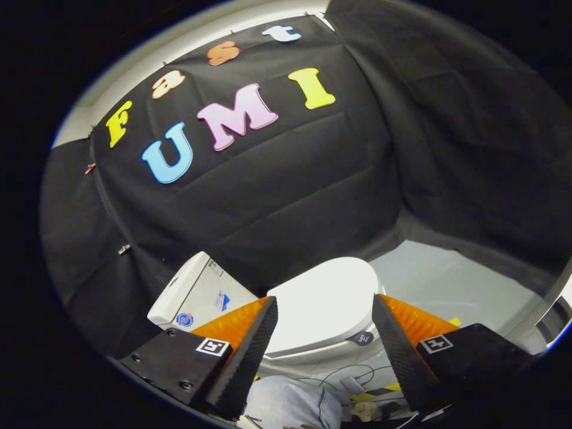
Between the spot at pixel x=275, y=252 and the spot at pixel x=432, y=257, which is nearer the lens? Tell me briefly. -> The spot at pixel x=432, y=257.
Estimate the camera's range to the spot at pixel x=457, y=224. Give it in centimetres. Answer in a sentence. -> The spot at pixel x=457, y=224 sits about 72.5 centimetres away.
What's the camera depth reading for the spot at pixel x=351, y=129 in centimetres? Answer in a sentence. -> I'd estimate 93.9 centimetres.
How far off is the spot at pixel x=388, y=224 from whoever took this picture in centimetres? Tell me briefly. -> About 113.8 centimetres.
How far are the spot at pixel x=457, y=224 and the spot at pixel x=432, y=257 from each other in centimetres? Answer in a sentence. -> My estimate is 24.7 centimetres.
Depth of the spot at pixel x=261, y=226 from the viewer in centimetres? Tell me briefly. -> Looks like 105.7 centimetres.
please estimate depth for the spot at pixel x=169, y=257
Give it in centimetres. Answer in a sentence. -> It's roughly 108.7 centimetres from the lens.
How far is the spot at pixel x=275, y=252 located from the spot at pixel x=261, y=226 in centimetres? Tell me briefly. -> About 19.5 centimetres.
